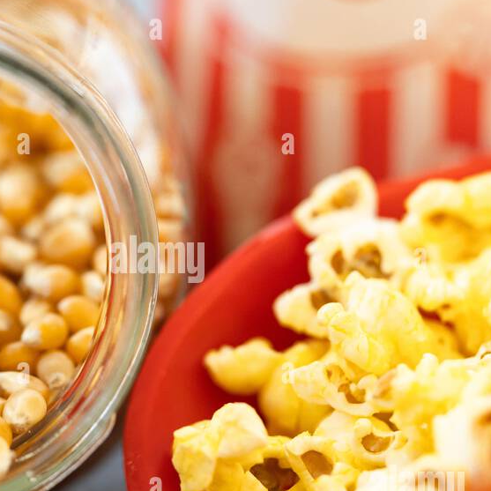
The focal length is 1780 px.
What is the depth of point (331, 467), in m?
0.253
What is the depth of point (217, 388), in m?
0.280
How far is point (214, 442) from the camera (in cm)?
25.4
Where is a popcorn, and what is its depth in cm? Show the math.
Location: (338, 203)
Edge pixels: (297, 223), (375, 183)
Size in the image = sqrt((375 - 297)**2 + (223 - 183)**2) = 88 px
Actual size ~ 1.4 cm
Depth = focal length * actual size / size in the image = 1780 * 1.4 / 88 = 28.3 cm
